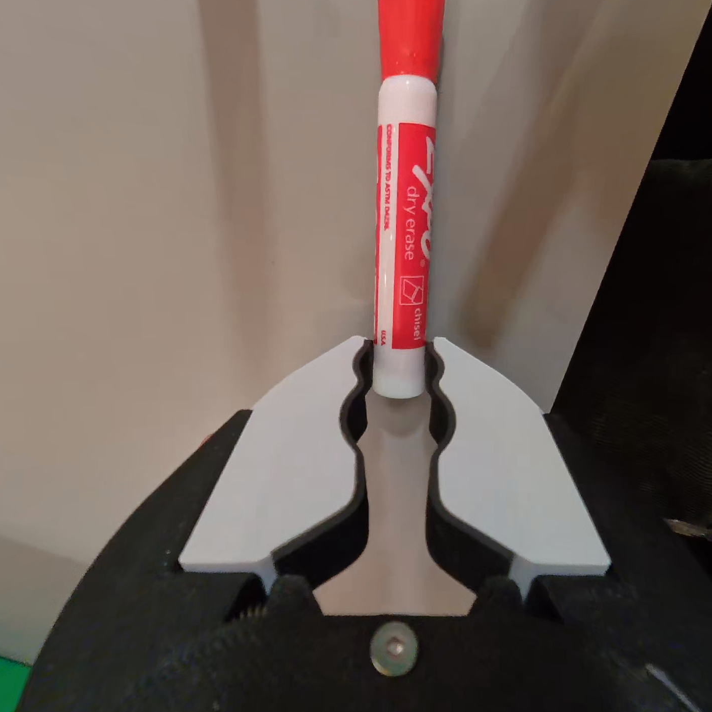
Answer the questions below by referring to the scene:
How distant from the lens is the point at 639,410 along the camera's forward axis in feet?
0.700

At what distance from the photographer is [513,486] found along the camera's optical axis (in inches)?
2.85

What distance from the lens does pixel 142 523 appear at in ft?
0.240

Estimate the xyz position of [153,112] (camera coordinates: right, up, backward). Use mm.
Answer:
(-64, 78, -143)

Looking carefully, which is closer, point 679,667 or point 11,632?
point 679,667

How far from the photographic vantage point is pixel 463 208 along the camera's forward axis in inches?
5.21

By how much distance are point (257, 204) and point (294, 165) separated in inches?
0.73

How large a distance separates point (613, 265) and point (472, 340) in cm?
14.6

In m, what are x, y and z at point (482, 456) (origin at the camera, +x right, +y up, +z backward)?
(0.026, -0.020, -0.080)

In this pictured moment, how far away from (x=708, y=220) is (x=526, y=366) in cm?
17.0

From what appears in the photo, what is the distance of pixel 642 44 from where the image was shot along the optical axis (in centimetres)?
11.0

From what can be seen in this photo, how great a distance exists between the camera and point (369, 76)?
0.417 feet

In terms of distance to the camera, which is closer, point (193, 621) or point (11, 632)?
point (193, 621)

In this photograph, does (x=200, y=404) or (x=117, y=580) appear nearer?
(x=117, y=580)

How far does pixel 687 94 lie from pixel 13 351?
0.344m

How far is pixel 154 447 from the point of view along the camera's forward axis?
0.604 ft

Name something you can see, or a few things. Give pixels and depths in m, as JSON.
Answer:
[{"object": "pale desk", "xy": [75, 202], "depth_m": 0.157}, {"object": "red marker", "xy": [407, 160], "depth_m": 0.117}]

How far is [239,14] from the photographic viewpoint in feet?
0.426
